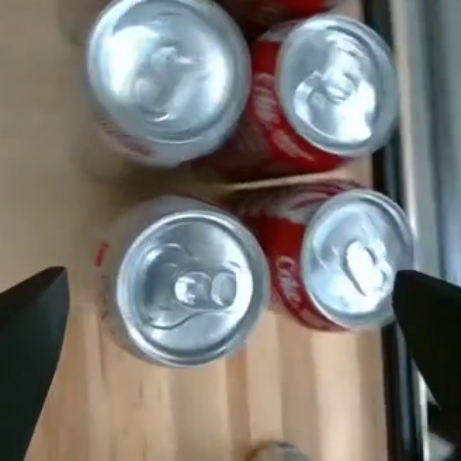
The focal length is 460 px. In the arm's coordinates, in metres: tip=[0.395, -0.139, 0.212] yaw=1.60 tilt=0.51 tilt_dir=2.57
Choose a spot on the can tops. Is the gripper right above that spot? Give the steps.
Can tops: at (190, 281)
Spot straight below the gripper: (186, 268)
Offset right in the picture: about 0.002 m
Offset up in the picture: about -0.004 m
Picture right, in the arm's axes = (cos(yaw), sin(yaw)) = (cos(1.60), sin(1.60)) = (-0.029, 1.000)
Picture up, in the arm's axes = (-sin(yaw), cos(yaw)) = (-1.000, -0.029)
Move = offset right * picture right + offset up * picture up = 0.002 * (-0.029, 1.000) + (-0.004) * (-1.000, -0.029) = (0.004, 0.002) m
New position = tip + move = (0.395, -0.139) + (0.004, 0.002) = (0.399, -0.137) m
Length of the move = sqrt(0.004^2 + 0.002^2) = 0.004 m
Lined up (within 0.02 m)? 0.004 < 0.02, so yes
